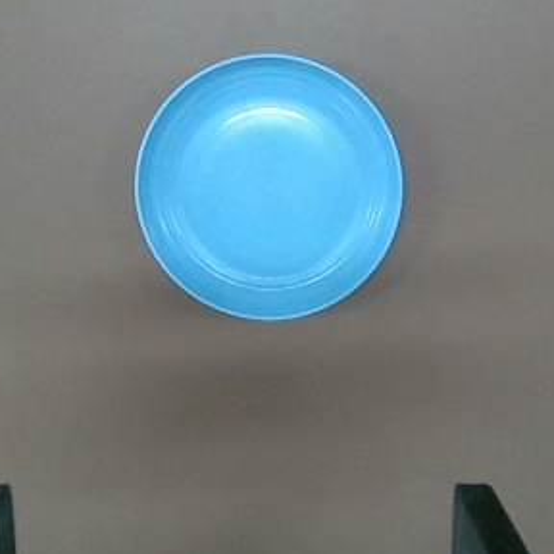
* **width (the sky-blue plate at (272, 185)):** 198 millimeters
